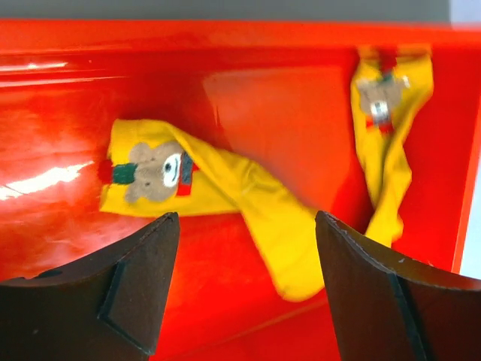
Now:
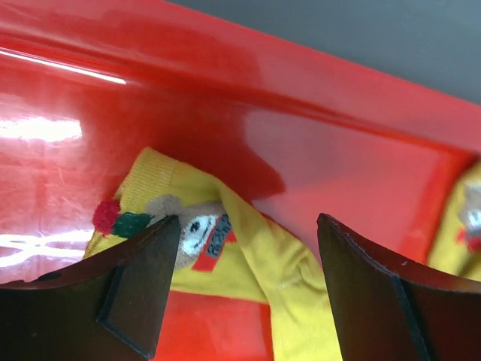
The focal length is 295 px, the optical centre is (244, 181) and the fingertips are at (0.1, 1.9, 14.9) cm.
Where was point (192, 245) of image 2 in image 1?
[170, 180]
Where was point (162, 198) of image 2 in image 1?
[136, 146]
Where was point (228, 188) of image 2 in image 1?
[176, 127]
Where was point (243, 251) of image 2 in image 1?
[204, 172]
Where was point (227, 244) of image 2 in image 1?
[194, 173]
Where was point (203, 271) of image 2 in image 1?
[184, 196]
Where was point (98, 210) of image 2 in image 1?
[99, 170]
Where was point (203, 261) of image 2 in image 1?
[181, 189]
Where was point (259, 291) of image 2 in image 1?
[230, 202]
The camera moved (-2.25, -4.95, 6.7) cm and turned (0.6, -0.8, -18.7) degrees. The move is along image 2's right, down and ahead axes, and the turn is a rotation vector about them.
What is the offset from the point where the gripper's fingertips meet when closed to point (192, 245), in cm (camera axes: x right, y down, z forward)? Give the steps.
In image 1: (170, 180)
Lens distortion: small
Corrected for the turn = (170, 180) rotated by (-0.6, 0.8, 18.7) degrees = (178, 160)
Parallax in y = 160 - 245 = -85 px
Pixels from centre = 160 - 181 = -21 px
Depth = (focal length * move down - pixels from centre * move ahead) / parallax = (295 * (-4.95) - (-21) * 6.7) / (-85) = (-1460.25 - (-140.7)) / (-85) = -1319.55 / (-85) = 15.5 cm
Right of the camera = (x - centre x) * depth / focal length = (192 - 244) * 15.5 / 295 = -2.7 cm
Down from the camera = (y - centre y) * depth / focal length = (245 - 181) * 15.5 / 295 = 3.4 cm
From the fingertips = (right, down, depth) - fingertips = (-2.7, 3.4, 15.5) - (0.1, 1.9, 14.9) = (-2.8, 1.5, 0.6) cm
Would the fingertips close on that exact spot? maybe
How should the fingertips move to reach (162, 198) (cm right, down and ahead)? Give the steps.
In image 1: (136, 146)
Lens distortion: small
Corrected for the turn = (136, 146) rotated by (-0.6, 0.8, 18.7) degrees = (157, 117)
Parallax in y = 117 - 198 = -81 px
Pixels from centre = 117 - 181 = -64 px
Depth = (focal length * move down - pixels from centre * move ahead) / parallax = (295 * (-4.95) - (-64) * 6.7) / (-81) = (-1460.25 - (-428.8)) / (-81) = -1031.45 / (-81) = 12.7 cm
Right of the camera = (x - centre x) * depth / focal length = (162 - 244) * 12.7 / 295 = -3.5 cm
Down from the camera = (y - centre y) * depth / focal length = (198 - 181) * 12.7 / 295 = 0.7 cm
From the fingertips = (right, down, depth) - fingertips = (-3.5, 0.7, 12.7) - (0.1, 1.9, 14.9) = (-3.6, -1.2, -2.2) cm
Would the fingertips close on that exact spot? no
